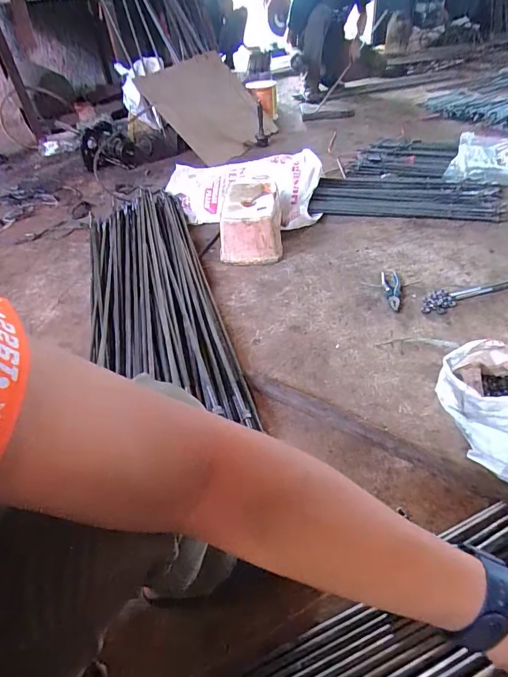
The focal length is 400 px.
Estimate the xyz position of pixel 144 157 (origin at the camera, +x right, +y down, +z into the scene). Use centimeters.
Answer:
(-57.8, -96.1, 211.3)

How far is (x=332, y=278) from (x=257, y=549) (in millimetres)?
1060

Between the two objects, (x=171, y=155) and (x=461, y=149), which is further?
(x=171, y=155)

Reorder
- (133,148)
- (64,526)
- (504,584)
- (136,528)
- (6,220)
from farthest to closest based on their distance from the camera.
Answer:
(133,148), (6,220), (64,526), (504,584), (136,528)

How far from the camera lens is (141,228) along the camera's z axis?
1.461 m

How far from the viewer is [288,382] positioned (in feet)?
3.113

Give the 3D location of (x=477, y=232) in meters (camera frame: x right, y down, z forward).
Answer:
(0.775, -0.366, 1.383)

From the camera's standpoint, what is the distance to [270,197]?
1273 millimetres

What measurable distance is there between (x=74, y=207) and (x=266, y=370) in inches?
51.87

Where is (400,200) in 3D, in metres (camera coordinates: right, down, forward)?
(0.553, -0.521, 1.508)

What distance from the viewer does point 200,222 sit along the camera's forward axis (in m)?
1.579

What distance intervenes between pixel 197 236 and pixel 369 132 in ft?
4.560

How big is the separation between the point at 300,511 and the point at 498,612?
0.148m

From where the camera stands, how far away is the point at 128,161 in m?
2.135

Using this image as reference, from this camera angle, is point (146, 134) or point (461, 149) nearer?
point (461, 149)

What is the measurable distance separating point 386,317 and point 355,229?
0.498 metres

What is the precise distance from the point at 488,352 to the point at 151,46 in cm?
258.6

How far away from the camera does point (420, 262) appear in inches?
49.51

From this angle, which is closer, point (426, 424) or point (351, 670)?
point (351, 670)

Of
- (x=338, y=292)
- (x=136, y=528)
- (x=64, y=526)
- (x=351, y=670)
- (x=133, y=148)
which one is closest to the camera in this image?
(x=136, y=528)

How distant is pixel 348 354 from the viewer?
0.991 metres

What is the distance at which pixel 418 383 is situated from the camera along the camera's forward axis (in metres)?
0.908

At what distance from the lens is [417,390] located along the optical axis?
0.895 metres
